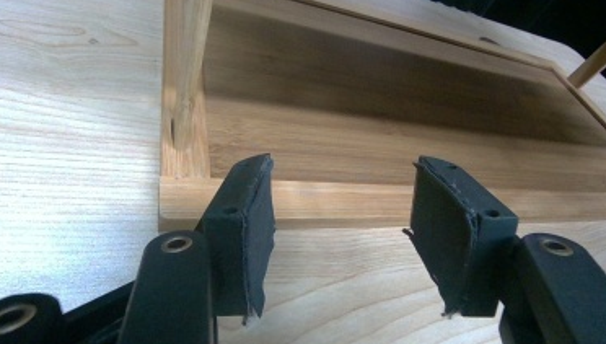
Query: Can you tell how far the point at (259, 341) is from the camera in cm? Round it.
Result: 13
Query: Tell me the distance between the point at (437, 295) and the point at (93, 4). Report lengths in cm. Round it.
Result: 25
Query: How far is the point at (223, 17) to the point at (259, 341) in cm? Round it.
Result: 21
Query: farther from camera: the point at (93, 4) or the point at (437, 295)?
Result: point at (93, 4)
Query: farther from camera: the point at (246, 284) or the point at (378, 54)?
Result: point at (378, 54)
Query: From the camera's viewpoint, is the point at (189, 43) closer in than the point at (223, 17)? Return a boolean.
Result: true
